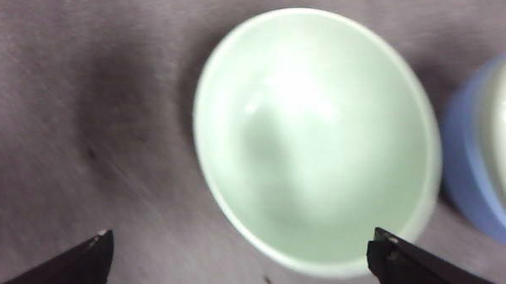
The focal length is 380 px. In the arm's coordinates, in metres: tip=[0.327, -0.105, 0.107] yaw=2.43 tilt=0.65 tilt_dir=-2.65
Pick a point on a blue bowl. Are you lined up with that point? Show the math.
Blue bowl: pixel (471, 190)
Where the gripper would land if it went straight down: (199, 249)
Offset right in the picture: about 0.166 m
Offset up in the picture: about 0.035 m
Picture right, in the arm's axes = (cos(yaw), sin(yaw)) = (cos(2.43), sin(2.43)) = (-0.757, 0.653)
Picture up, in the arm's axes = (-sin(yaw), cos(yaw)) = (-0.653, -0.757)
Move = offset right * picture right + offset up * picture up = 0.166 * (-0.757, 0.653) + 0.035 * (-0.653, -0.757) = (-0.149, 0.082) m
New position = tip + move = (0.327, -0.105) + (-0.149, 0.082) = (0.178, -0.023) m
Length of the move = sqrt((-0.149)^2 + 0.082^2) = 0.170 m
Lined up (within 0.02 m)? 0.170 >= 0.02, so no
